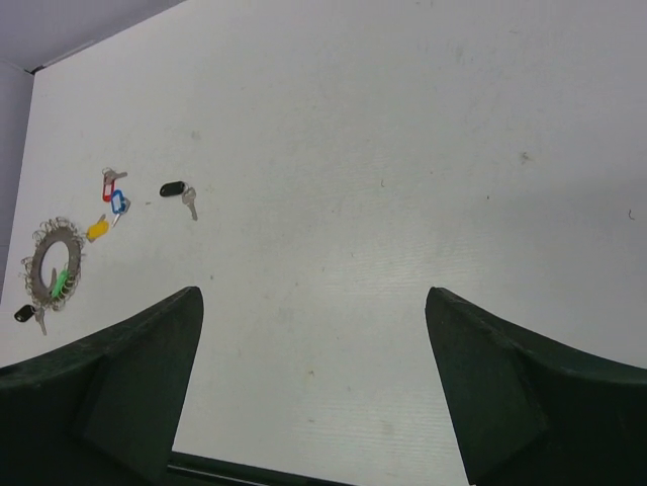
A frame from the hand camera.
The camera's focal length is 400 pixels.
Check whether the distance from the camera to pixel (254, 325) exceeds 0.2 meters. Yes.
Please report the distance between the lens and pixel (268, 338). 0.476 meters.
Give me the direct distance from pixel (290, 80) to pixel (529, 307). 0.398 meters.
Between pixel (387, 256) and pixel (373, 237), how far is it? 0.027 meters.
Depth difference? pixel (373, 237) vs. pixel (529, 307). 0.081 meters.
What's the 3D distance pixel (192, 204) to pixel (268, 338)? 0.230 meters.
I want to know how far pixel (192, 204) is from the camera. 0.572 meters.
